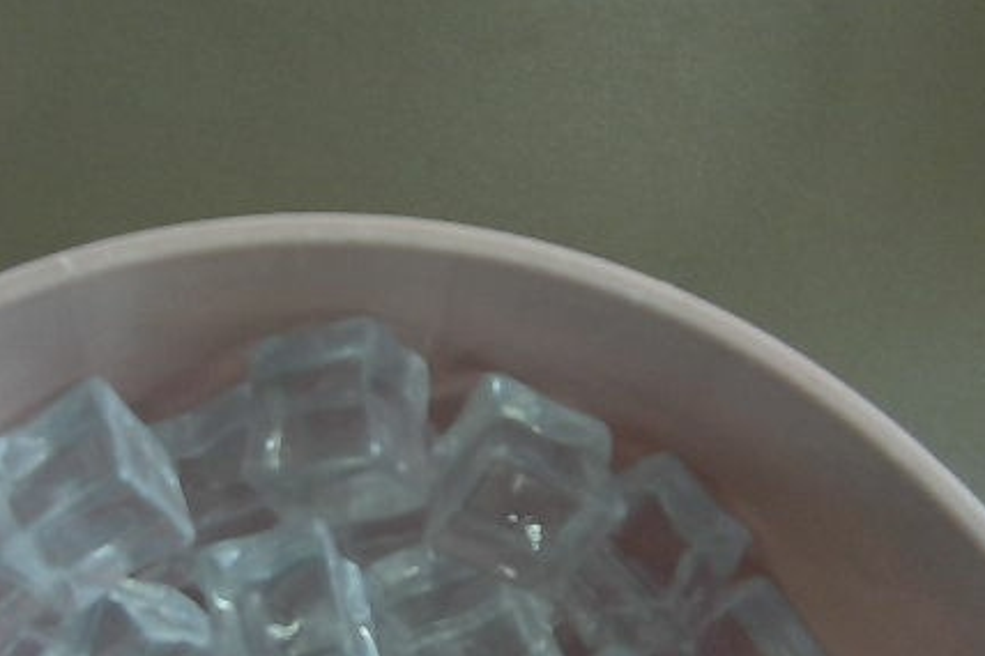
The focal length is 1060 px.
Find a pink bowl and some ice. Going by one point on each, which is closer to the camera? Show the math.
Pink bowl: at (958, 650), depth ≈ 13.2 cm
Ice: at (79, 496), depth ≈ 15.3 cm
Comparison: 13.2 < 15.3
Closer to the camera: pink bowl
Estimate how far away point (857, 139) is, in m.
0.225
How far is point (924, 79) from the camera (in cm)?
22.6
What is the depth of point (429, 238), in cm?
12.3
